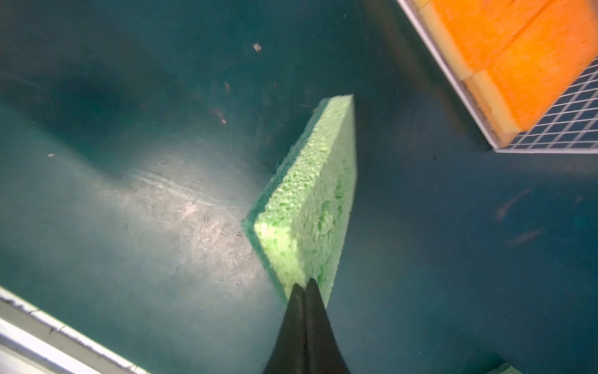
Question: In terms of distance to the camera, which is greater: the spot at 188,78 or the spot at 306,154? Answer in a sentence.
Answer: Of the spot at 188,78 and the spot at 306,154, the one farther from the camera is the spot at 188,78.

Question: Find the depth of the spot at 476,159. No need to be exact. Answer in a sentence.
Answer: The camera is separated from the spot at 476,159 by 23 centimeters.

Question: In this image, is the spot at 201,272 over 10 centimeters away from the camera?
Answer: yes

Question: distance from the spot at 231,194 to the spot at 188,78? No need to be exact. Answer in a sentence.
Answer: Between the spot at 231,194 and the spot at 188,78, the distance is 9 centimeters.

